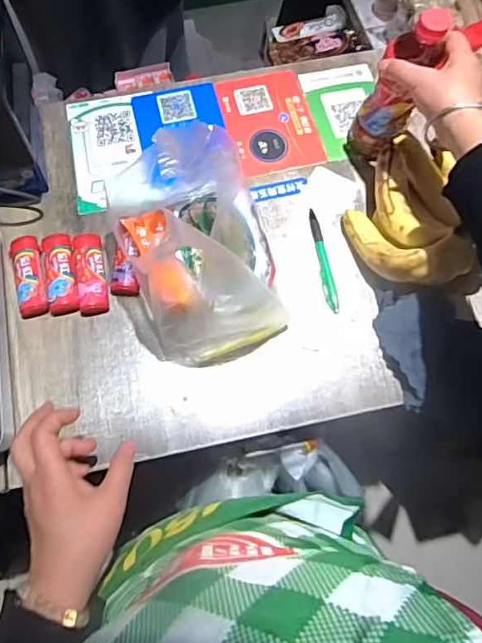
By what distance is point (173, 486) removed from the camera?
0.933 metres

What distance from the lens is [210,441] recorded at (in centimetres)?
60.7

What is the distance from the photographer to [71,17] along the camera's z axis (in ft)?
3.230

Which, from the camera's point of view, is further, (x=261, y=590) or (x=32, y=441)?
(x=32, y=441)

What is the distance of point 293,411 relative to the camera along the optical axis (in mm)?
626

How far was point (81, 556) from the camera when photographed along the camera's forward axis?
439 millimetres

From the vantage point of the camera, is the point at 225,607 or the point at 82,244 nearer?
the point at 225,607

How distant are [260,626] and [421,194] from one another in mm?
511

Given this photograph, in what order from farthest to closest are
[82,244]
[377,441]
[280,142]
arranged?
1. [377,441]
2. [280,142]
3. [82,244]

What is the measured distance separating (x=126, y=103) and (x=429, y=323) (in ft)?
3.315

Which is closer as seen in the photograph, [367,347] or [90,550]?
[90,550]

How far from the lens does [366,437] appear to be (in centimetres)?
146.3

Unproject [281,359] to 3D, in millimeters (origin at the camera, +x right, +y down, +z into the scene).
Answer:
(42, 35, 640)

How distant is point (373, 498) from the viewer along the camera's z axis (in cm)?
146.8

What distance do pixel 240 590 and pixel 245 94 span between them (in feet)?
2.033

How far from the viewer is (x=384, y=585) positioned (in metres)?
0.288

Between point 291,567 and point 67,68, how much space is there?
114.0cm

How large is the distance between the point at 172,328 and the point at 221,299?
106 millimetres

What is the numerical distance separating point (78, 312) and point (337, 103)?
0.461 meters

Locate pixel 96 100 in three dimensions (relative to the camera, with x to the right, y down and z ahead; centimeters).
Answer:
(-20.9, -32.0, 69.8)

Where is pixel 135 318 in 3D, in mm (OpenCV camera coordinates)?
(-129, -9, 630)

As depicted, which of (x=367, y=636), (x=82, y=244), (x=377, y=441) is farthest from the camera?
(x=377, y=441)

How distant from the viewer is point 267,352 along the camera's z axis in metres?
0.639
